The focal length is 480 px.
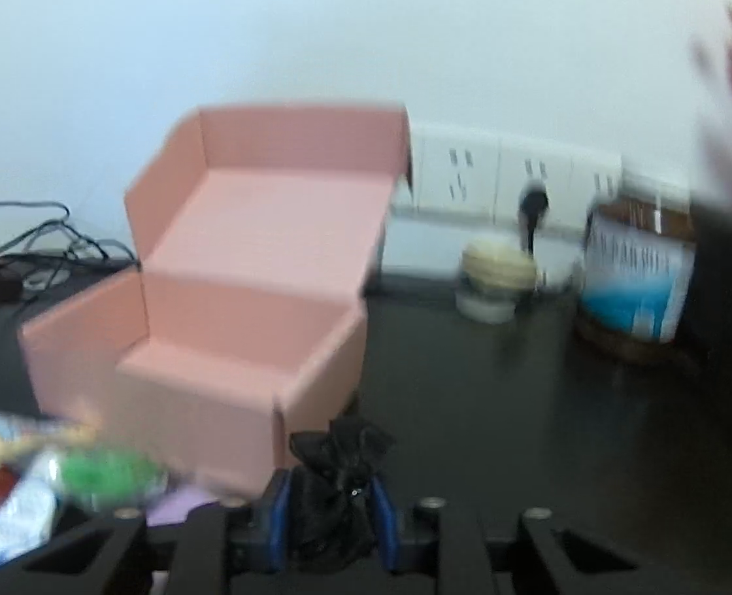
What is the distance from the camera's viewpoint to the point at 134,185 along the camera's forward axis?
0.304 metres

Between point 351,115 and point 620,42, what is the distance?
38.0 centimetres

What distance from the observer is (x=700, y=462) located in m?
0.252

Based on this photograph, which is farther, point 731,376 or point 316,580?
point 731,376

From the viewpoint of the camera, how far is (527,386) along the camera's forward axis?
33.0 centimetres

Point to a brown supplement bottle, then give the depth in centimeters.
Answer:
(635,275), 35.3 centimeters

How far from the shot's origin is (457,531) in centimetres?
8.2

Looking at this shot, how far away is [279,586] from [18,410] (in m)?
0.215

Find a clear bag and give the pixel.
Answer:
(109, 471)

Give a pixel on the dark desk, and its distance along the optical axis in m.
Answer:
(488, 419), 0.290 m

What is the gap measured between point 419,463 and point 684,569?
15.7 cm

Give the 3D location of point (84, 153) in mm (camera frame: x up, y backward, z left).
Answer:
(200, -533, 357)

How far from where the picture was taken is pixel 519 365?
1.181ft

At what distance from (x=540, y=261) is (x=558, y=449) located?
32.6 cm

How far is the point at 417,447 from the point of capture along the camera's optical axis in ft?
0.846

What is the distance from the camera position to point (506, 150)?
509 mm

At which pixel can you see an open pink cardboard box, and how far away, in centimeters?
[220,340], 31.9 centimeters

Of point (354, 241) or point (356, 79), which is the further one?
point (356, 79)

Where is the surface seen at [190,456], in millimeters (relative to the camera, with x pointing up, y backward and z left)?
(-71, -199, 79)

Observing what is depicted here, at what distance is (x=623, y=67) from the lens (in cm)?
46.8

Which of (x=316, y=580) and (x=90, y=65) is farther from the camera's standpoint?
(x=90, y=65)
